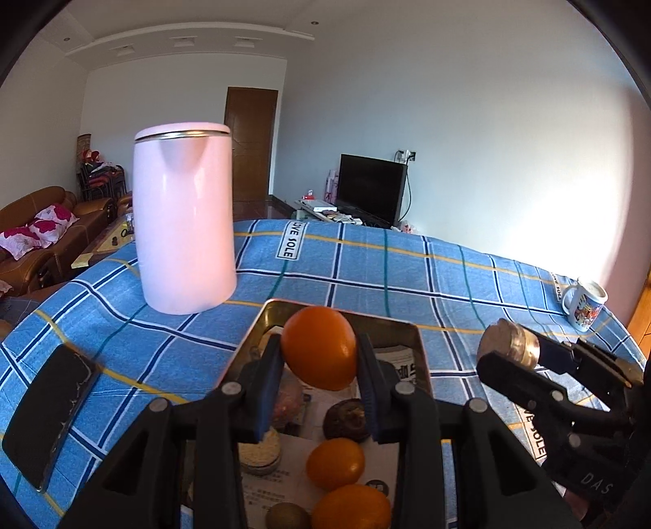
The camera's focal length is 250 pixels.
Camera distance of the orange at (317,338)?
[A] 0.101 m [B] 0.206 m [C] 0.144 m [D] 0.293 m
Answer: [A] 0.101 m
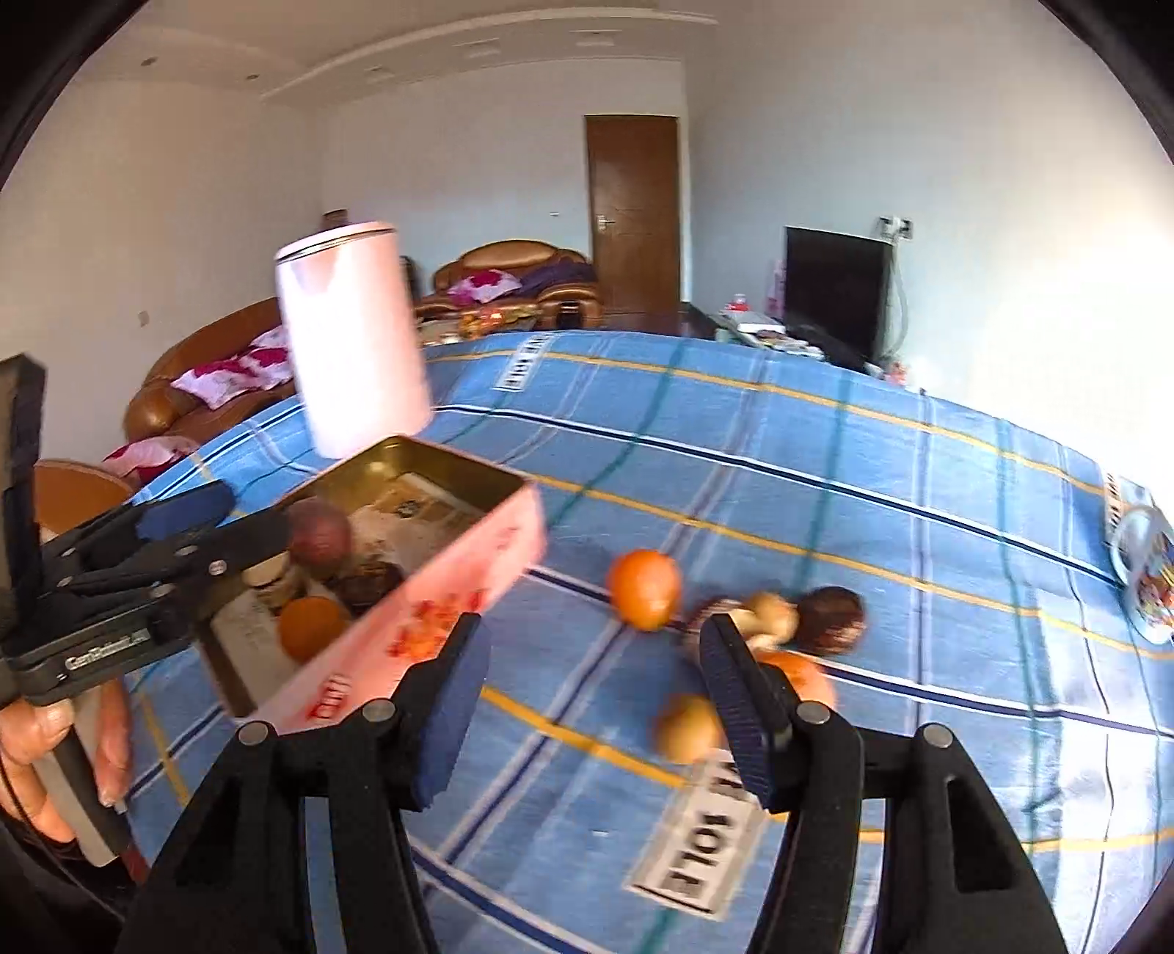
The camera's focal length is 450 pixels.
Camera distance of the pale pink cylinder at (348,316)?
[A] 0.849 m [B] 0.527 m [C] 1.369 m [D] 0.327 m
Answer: [D] 0.327 m
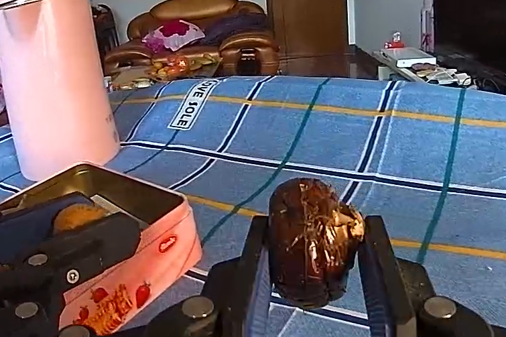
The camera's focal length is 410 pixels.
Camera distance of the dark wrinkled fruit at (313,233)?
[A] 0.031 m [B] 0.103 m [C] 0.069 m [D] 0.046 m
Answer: [B] 0.103 m
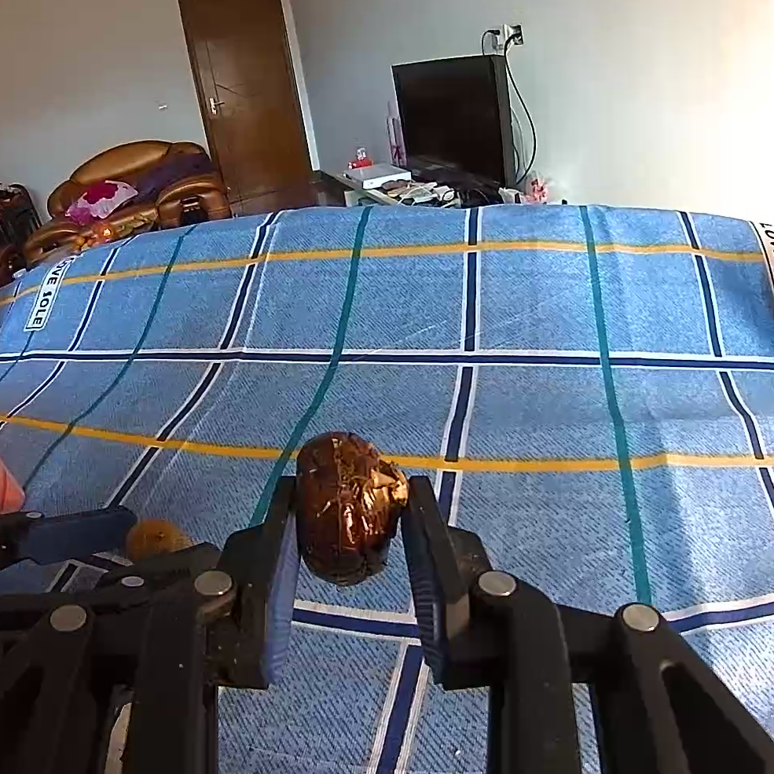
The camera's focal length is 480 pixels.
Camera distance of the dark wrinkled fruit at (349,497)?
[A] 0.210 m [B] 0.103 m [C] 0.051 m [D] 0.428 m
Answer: [B] 0.103 m
